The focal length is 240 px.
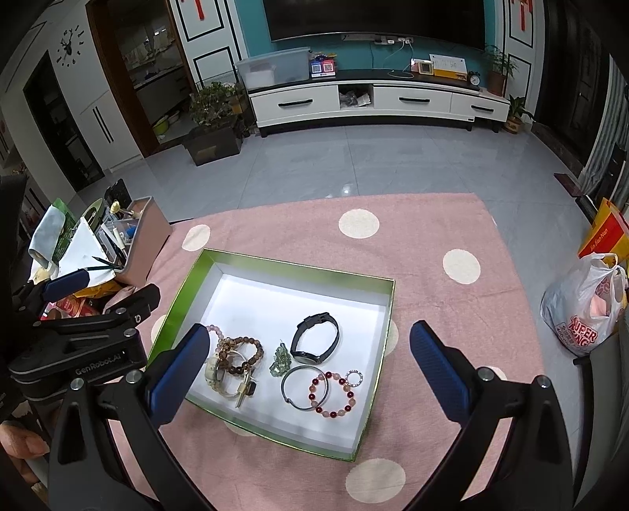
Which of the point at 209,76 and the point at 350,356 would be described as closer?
the point at 350,356

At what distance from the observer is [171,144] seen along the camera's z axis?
2.037 meters

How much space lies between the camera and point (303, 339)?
12.28 inches

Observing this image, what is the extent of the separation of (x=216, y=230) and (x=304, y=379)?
1.090 ft

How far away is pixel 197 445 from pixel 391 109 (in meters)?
1.882

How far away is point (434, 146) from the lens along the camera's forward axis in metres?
1.342

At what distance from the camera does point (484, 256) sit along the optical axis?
34.1 centimetres

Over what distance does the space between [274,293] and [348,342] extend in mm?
133

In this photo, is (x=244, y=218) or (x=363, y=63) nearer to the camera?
(x=244, y=218)

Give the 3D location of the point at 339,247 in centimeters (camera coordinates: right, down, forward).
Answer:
(4.7, -1.3, 39.9)

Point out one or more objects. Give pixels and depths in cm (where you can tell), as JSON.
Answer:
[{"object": "brown bead bracelets", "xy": [240, 353]}, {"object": "small ring", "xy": [354, 377]}, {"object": "pink dotted cloth", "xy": [433, 243], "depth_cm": 37.4}, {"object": "black watch", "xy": [315, 339], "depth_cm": 31.1}, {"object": "green-rimmed box", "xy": [299, 267], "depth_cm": 30.0}, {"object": "pale watch", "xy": [216, 371], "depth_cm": 26.3}]

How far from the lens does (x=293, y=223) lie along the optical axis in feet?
1.453

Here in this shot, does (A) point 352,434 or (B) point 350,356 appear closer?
(A) point 352,434

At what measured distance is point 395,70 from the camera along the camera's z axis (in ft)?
4.459

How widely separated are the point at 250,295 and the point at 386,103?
1615 mm

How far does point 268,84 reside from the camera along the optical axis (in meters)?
1.304

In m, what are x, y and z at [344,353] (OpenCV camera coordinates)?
(0.043, 0.127, 0.293)

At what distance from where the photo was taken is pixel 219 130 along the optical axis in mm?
1391
